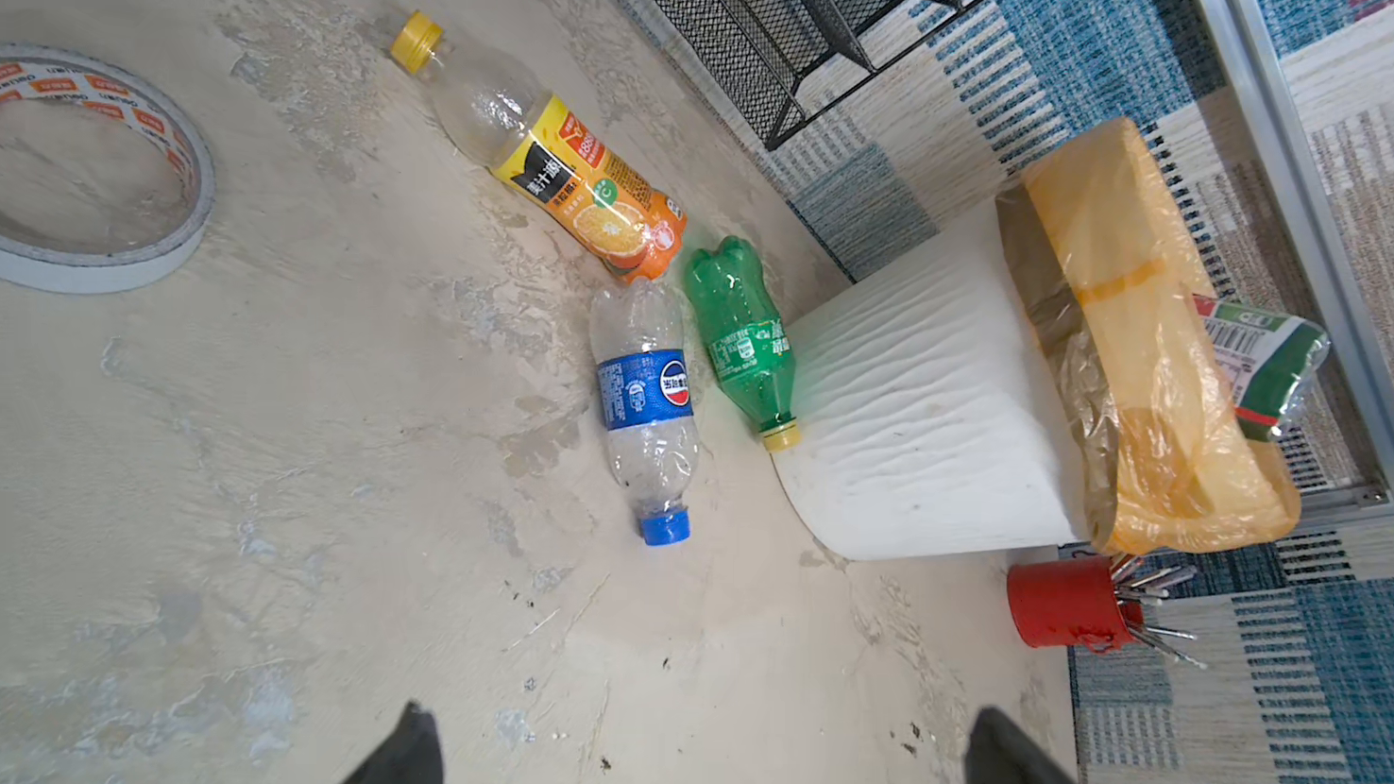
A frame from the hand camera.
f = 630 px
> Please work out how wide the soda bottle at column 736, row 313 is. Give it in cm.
Close to 5.9cm.
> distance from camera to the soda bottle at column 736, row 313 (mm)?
About 489mm from the camera.
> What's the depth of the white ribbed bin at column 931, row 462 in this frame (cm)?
Its depth is about 43.7cm.
